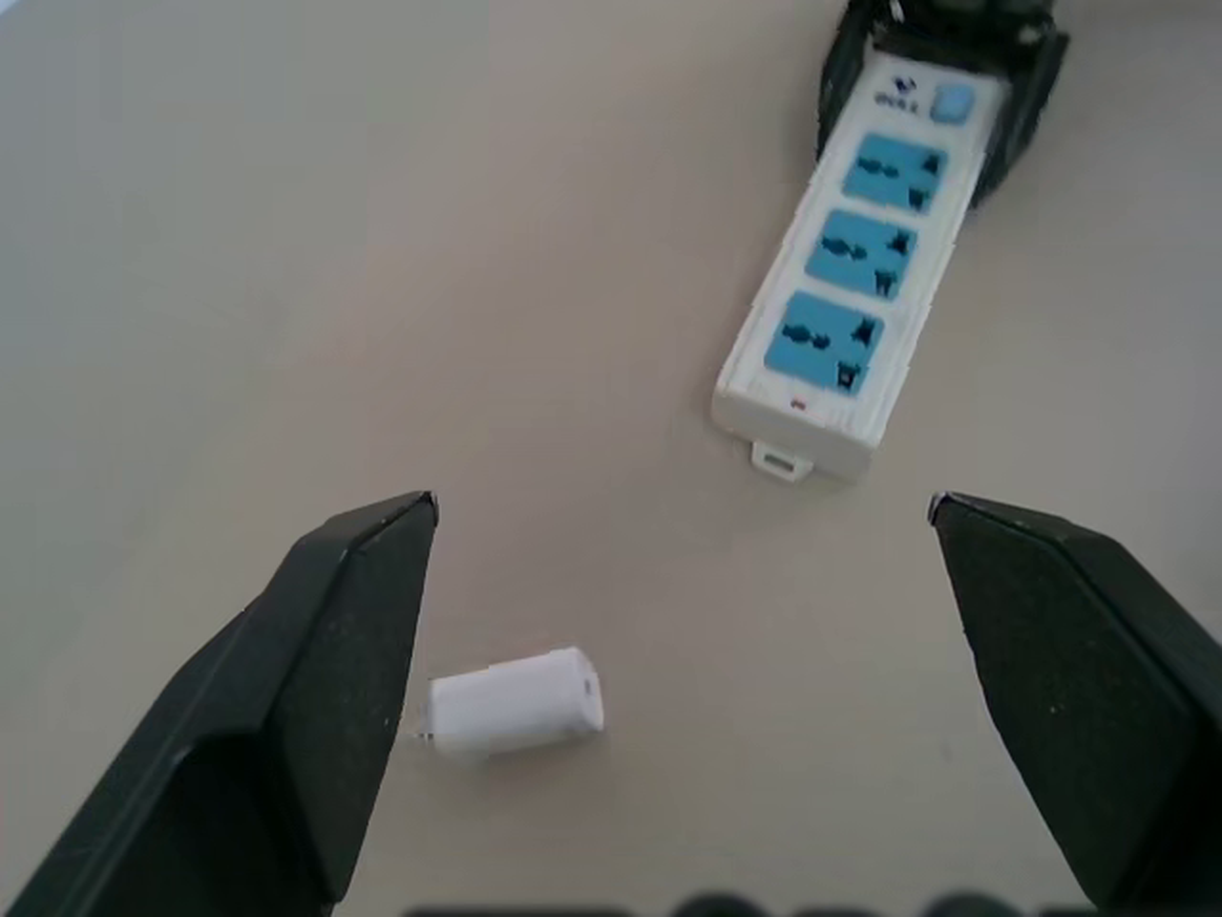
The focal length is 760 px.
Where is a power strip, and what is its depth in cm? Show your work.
Location: (812, 377)
Edge pixels: (785, 237), (932, 295)
Apparent size = √((932 - 785)² + (295 - 237)²) = 158 px
Actual size ≈ 5.4 cm
Depth = focal length · actual size / apparent size = 760 · 5.4 / 158 = 26.0 cm
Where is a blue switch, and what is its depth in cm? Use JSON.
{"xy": [951, 104], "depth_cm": 27.8}
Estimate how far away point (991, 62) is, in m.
0.289
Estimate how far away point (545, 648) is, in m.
0.247
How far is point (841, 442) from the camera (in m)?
0.239
